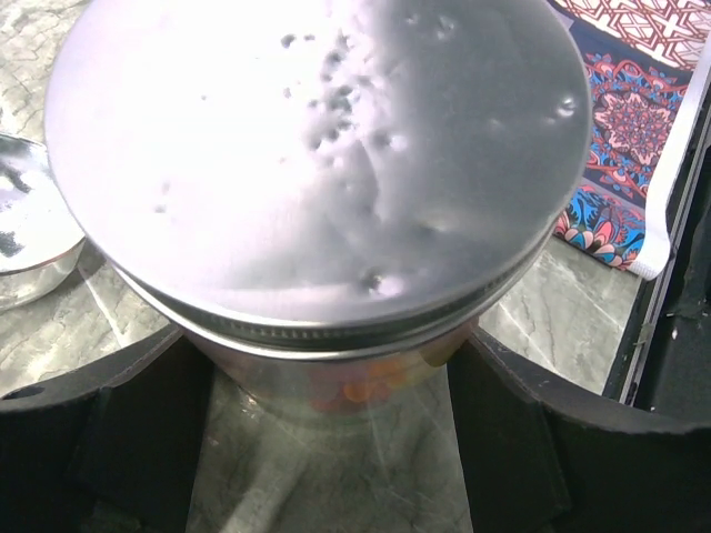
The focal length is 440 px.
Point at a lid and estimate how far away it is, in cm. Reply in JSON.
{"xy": [309, 163], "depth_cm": 6.1}
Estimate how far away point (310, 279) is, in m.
0.054
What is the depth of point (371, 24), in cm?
7.1
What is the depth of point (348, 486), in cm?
13.8
